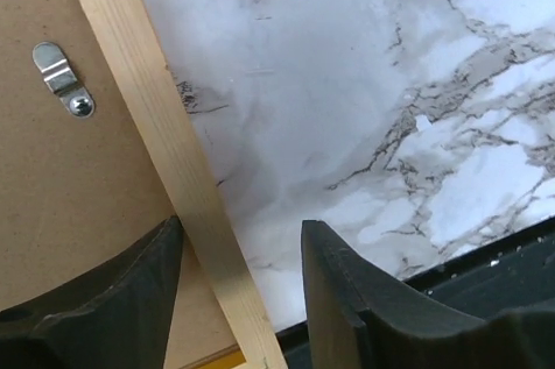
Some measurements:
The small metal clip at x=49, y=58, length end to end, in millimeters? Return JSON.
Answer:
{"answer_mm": 22}
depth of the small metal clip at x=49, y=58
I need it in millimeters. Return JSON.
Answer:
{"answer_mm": 123}
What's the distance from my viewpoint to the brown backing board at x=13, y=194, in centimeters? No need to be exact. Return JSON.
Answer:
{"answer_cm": 14}
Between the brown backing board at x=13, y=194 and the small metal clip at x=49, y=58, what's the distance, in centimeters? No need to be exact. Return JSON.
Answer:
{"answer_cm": 4}
